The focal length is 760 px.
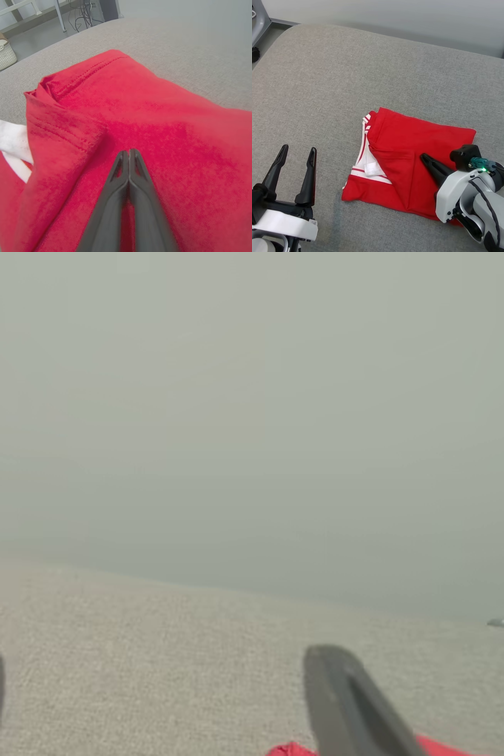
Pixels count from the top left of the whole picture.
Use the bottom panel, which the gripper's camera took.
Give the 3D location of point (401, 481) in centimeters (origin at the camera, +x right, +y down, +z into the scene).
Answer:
(13.9, -1.9, 75.3)

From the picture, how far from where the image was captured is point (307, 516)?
0.766 m

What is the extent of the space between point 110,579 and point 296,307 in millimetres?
326

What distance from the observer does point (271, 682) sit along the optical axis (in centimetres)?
38.3

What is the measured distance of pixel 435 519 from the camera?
0.767 metres

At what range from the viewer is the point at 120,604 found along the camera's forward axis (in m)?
0.454

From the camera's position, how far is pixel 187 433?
28.92 inches

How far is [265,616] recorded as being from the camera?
1.501 feet

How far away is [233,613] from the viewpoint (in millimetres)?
457

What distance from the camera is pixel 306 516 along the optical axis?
767mm

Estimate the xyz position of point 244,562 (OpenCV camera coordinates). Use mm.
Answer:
(-10, 63, 786)

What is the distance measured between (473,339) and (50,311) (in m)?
0.376

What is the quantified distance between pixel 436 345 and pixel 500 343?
0.178 feet

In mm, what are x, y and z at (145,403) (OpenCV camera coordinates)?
(-102, -92, 724)

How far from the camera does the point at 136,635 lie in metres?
0.419

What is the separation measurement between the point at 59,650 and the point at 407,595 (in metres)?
0.480

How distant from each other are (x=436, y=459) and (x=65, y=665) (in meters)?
0.471

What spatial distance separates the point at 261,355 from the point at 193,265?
9.9 centimetres
